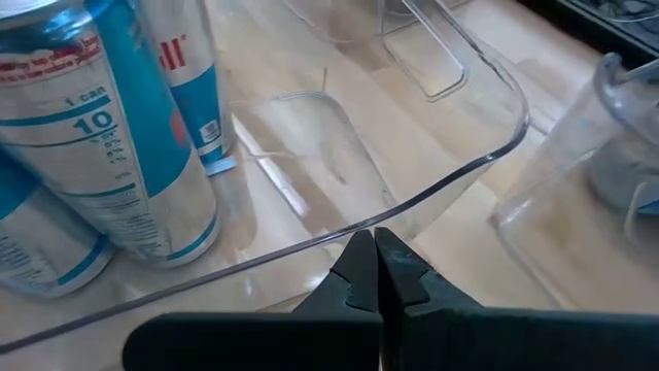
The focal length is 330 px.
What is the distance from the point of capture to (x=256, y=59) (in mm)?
282

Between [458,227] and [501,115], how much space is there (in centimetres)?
11.5

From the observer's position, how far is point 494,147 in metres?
0.248

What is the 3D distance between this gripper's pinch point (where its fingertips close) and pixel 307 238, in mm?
92

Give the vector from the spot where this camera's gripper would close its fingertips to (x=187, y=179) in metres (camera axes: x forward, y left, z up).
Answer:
(0.028, 0.071, 0.022)

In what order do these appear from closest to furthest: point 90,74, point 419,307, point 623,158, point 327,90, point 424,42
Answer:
1. point 419,307
2. point 90,74
3. point 623,158
4. point 327,90
5. point 424,42

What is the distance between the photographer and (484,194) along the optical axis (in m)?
0.224

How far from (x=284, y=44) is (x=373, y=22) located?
0.307ft

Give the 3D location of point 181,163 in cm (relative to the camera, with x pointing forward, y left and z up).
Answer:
(12.9, 5.9, 1.0)

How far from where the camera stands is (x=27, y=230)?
11.6 centimetres

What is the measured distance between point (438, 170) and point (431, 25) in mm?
181

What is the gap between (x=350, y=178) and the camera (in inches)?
8.74

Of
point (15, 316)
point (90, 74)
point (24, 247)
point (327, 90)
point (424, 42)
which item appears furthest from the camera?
point (424, 42)

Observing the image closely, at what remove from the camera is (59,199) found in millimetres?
122

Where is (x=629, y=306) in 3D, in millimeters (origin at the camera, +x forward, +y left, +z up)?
(188, -167, -67)

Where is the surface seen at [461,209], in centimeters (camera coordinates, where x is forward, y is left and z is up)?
(21.6, -8.2, -1.4)

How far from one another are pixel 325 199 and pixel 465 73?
0.181 metres

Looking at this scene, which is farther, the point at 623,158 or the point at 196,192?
the point at 623,158

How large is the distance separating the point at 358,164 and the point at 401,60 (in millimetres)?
125

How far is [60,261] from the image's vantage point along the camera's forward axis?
13.5cm

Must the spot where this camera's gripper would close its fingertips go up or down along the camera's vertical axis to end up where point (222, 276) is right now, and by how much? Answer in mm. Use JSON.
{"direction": "down", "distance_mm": 29}

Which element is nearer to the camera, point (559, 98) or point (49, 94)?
point (49, 94)

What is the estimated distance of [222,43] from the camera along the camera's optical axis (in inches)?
11.40

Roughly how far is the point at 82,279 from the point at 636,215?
321 mm

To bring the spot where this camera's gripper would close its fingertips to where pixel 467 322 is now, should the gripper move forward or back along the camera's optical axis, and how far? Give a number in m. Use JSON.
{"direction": "back", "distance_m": 0.067}

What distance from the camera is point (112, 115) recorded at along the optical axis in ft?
0.307

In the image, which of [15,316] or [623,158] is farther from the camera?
[623,158]
